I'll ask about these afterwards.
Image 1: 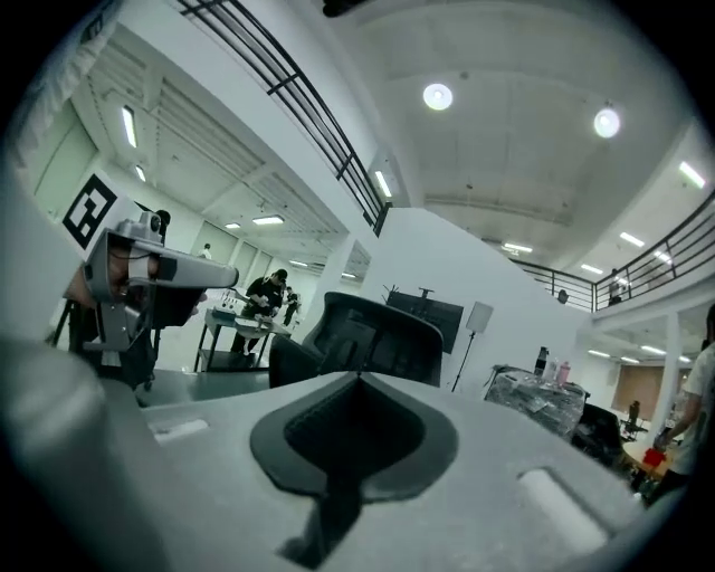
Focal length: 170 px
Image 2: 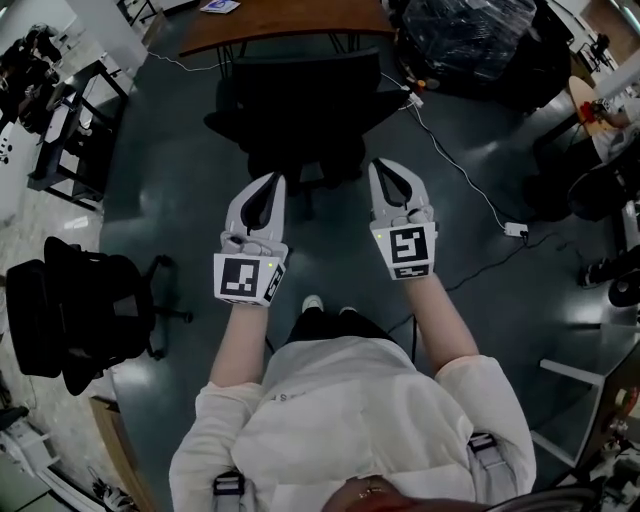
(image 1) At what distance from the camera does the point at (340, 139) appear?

230cm

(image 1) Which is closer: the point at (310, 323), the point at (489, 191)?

the point at (310, 323)

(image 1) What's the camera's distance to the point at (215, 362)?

133cm

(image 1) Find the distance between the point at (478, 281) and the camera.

242cm

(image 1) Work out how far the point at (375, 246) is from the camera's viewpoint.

342cm

